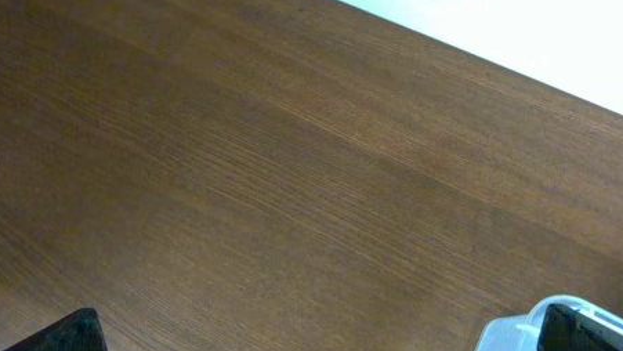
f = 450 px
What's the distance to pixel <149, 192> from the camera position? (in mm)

458

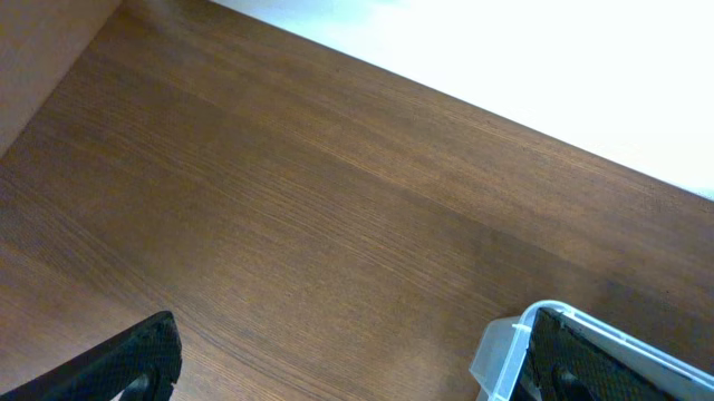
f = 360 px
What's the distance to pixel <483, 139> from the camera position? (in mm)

475

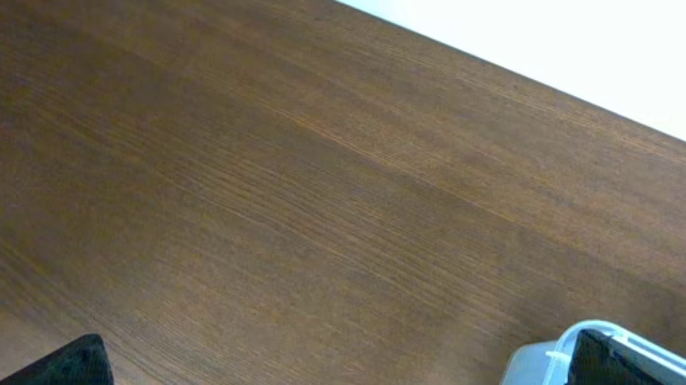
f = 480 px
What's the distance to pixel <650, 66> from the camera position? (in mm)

400

